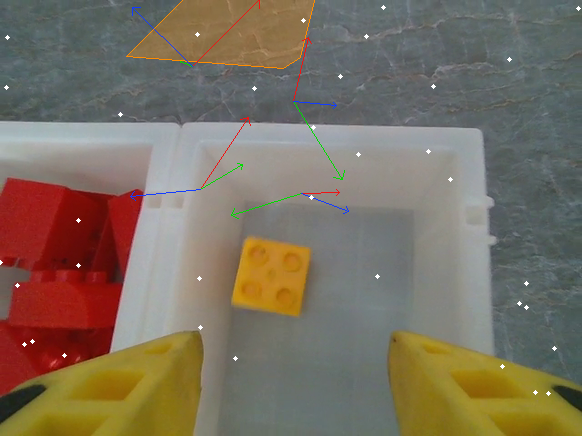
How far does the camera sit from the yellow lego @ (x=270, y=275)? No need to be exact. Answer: 16 cm
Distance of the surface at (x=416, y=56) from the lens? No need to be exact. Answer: 24 cm
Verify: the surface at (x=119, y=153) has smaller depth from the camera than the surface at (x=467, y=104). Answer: Yep
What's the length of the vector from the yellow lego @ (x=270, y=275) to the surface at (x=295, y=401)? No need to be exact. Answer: 7 cm
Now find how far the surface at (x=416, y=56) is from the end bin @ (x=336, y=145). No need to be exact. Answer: 14 cm
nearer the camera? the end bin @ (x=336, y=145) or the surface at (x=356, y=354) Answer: The end bin @ (x=336, y=145)
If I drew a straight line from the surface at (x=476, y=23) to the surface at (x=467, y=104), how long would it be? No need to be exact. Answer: 6 cm
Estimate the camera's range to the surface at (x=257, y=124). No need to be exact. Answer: 15 cm
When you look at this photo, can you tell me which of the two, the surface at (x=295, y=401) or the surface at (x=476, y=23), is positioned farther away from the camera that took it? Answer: The surface at (x=476, y=23)
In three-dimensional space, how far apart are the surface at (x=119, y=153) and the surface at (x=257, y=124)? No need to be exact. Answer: 7 cm
